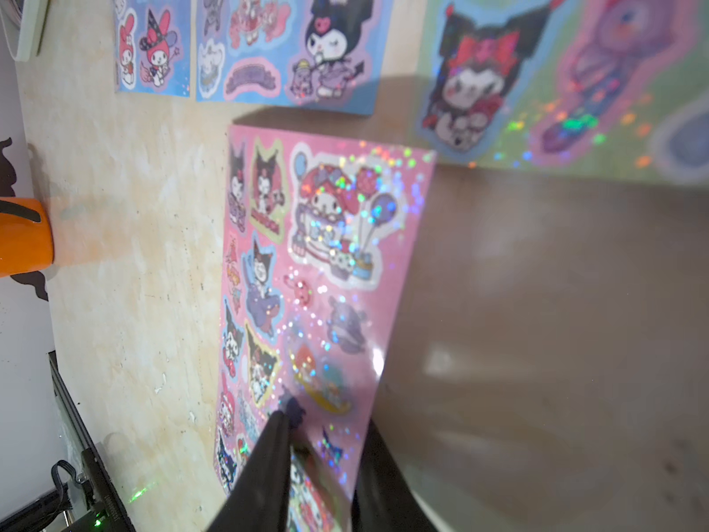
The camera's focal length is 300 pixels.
[request] Of the spot at pixel (122, 394) and the spot at pixel (291, 376), which one is farther from the camera?
[reply] It's the spot at pixel (122, 394).
[request] Tell me how far into the scene the spot at pixel (365, 205) sits, measured from the camera. Report lengths in centimetres.
[reply] Somewhere near 6.7 centimetres.
[request] Find the depth of the spot at pixel (648, 369). Report lengths in centimetres.
[reply] About 5.9 centimetres.
[request] Depth to the spot at pixel (169, 441), please. Report lengths in centimetres.
[reply] It's 19.7 centimetres away.
[request] Q: distance between the spot at pixel (122, 394) and the spot at pixel (169, 441)? Report lengths in centimetres.
[reply] approx 9.1 centimetres
[request] What's the z-distance of the spot at pixel (86, 206) from the camera? Report lengths in centimetres.
[reply] Roughly 22.2 centimetres.
